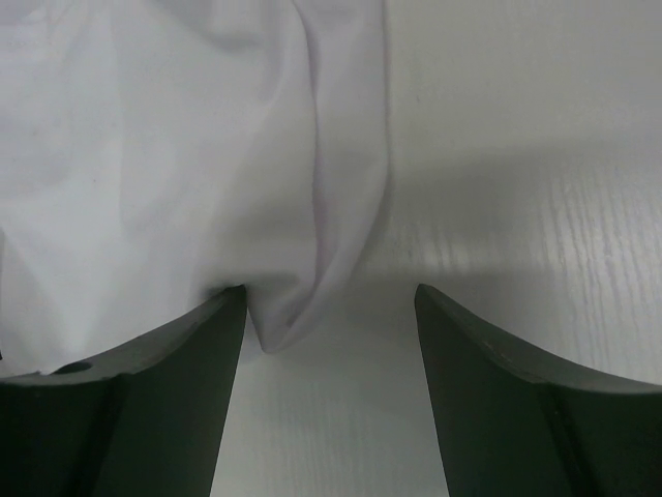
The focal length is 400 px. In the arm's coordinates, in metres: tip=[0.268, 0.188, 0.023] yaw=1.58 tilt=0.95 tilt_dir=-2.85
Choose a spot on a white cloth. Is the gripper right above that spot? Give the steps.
White cloth: pixel (193, 144)
Spot straight below the gripper: (335, 299)
Error right in the image: about -0.066 m
Error up in the image: about 0.067 m
Image right, in the arm's axes = (cos(yaw), sin(yaw)) = (cos(1.58), sin(1.58)) = (-0.009, 1.000)
Image up, in the arm's axes = (-sin(yaw), cos(yaw)) = (-1.000, -0.009)
Move = error right * image right + error up * image up = -0.066 * (-0.009, 1.000) + 0.067 * (-1.000, -0.009) = (-0.066, -0.067) m
Target = tip + move = (0.268, 0.188) + (-0.066, -0.067) = (0.202, 0.121) m
Length of the move = sqrt((-0.066)^2 + (-0.067)^2) = 0.094 m
Lined up (within 0.02 m)? 0.094 >= 0.02, so no
